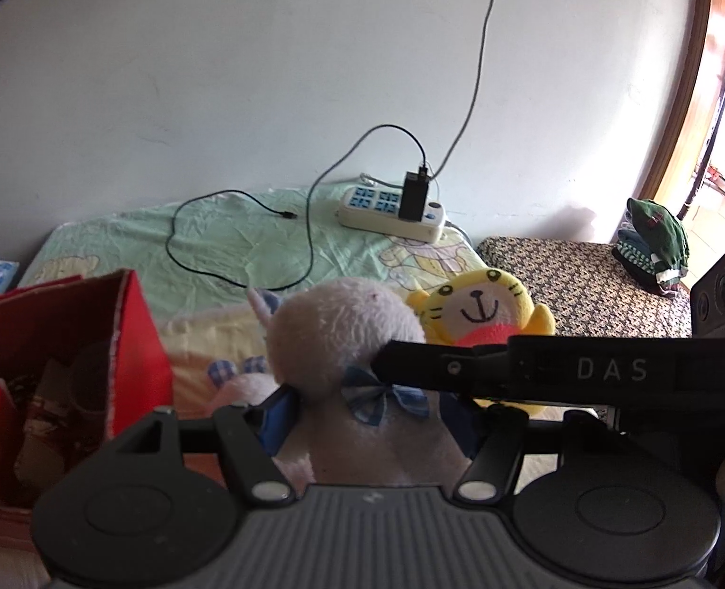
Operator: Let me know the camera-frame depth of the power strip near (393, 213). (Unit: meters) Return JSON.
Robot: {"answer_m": 0.529}
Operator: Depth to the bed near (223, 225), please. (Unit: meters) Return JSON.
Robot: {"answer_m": 0.522}
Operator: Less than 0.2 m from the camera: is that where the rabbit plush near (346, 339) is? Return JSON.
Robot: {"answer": true}
